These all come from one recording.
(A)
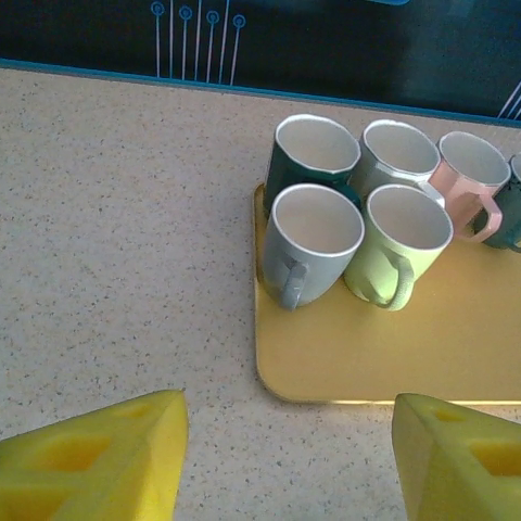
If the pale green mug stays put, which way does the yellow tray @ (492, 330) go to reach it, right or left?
left
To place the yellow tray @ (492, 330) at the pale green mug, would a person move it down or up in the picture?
up
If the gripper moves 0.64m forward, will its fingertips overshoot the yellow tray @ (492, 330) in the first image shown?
Yes.
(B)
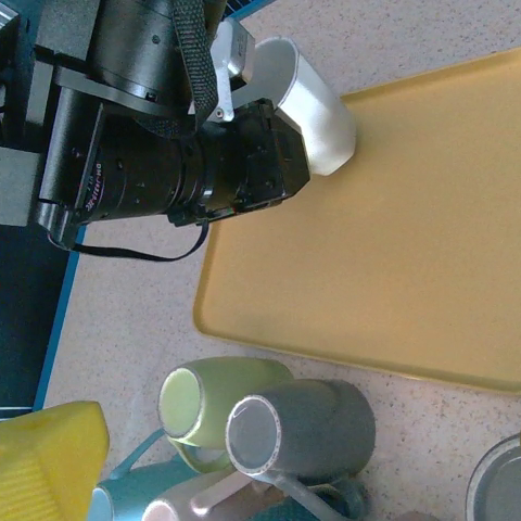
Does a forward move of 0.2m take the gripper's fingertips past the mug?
No.
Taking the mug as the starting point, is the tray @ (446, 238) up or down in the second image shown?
down
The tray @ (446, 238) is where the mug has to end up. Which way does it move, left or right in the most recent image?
right
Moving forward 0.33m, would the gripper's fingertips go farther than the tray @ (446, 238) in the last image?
Yes.
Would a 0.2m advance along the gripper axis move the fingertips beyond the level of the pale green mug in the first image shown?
No.
